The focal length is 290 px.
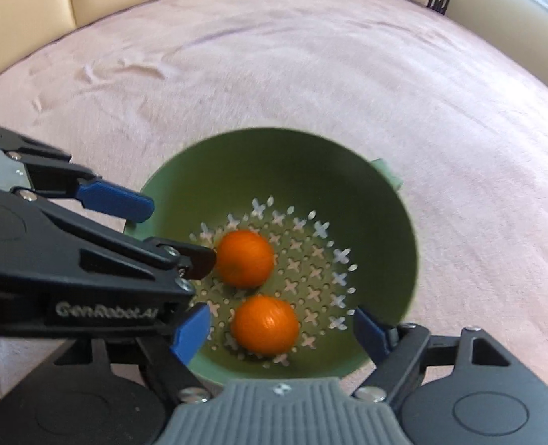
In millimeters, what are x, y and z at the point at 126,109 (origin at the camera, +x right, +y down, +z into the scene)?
(-204, -158, 360)

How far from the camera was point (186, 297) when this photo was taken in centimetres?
8.7

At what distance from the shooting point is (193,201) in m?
0.241

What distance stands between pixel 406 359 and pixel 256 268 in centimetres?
15.9

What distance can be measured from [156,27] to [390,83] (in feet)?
1.744

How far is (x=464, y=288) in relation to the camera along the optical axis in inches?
9.72

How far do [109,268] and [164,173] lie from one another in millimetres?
143

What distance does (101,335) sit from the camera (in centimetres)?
6.5

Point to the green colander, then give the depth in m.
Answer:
(391, 224), 0.205 m

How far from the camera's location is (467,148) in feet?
1.241

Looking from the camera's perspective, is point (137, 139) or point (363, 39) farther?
point (363, 39)

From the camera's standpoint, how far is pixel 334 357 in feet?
0.586

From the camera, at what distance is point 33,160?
0.325 ft

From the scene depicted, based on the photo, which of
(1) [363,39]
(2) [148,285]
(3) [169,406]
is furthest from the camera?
(1) [363,39]

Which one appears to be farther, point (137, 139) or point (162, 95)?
point (162, 95)

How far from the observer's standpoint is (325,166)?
0.240 m

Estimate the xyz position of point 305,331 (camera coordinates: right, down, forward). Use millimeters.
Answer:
(24, 84, 221)

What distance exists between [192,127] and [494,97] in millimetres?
661
